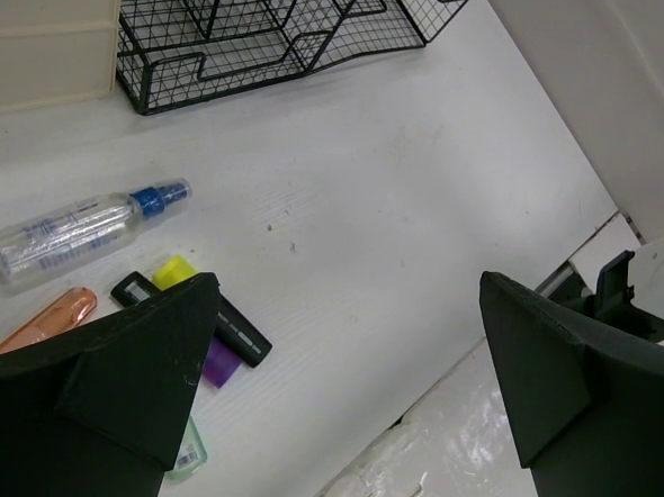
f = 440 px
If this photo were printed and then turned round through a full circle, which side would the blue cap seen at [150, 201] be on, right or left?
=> Left.
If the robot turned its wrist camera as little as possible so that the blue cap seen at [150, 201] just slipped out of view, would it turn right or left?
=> Right.
